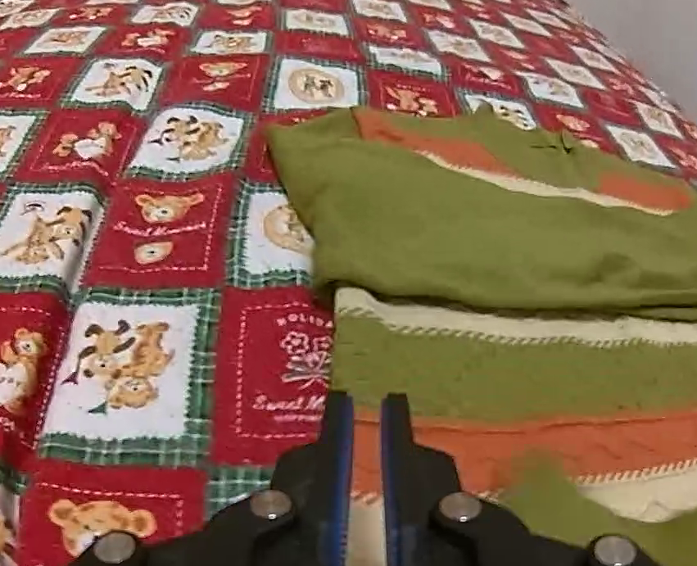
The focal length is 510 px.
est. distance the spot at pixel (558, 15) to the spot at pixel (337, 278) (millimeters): 977
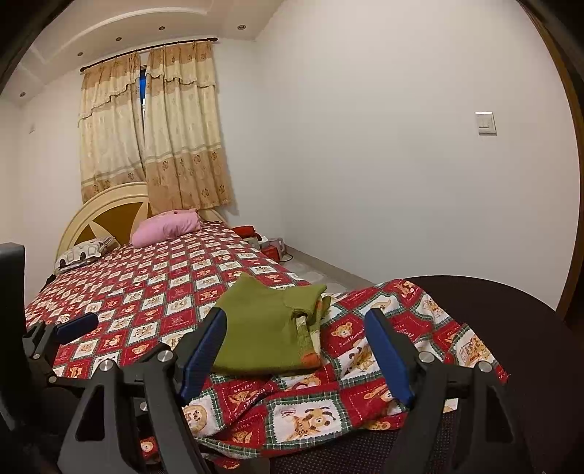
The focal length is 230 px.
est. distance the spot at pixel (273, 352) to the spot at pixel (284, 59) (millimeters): 2133
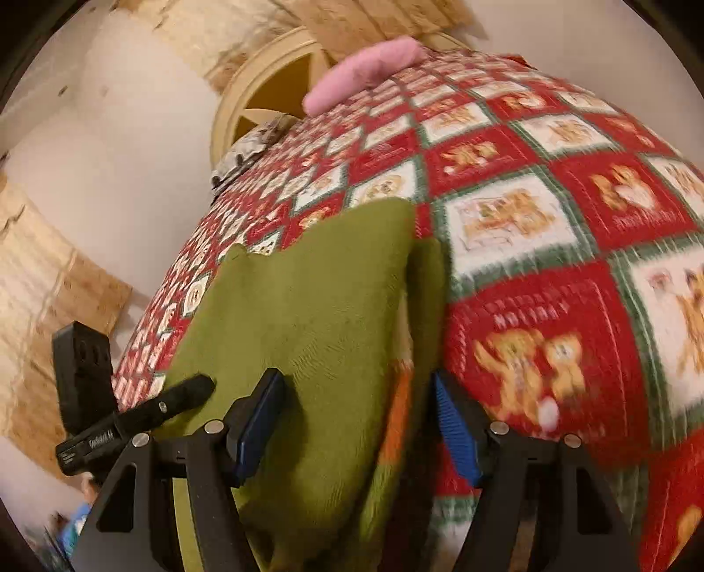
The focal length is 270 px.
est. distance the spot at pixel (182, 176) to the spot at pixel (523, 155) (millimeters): 2362
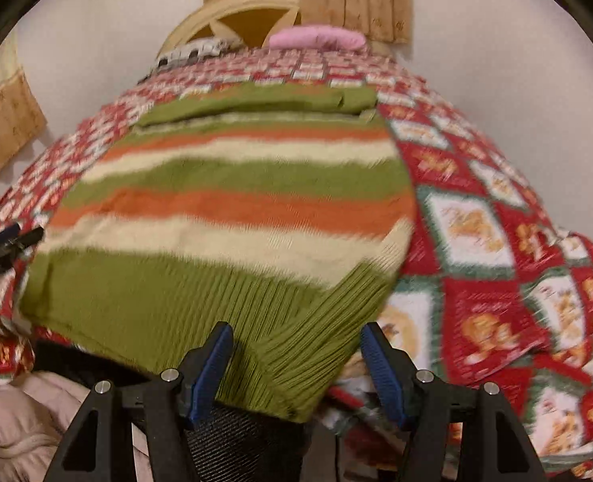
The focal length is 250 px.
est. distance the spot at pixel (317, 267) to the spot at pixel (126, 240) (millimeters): 157
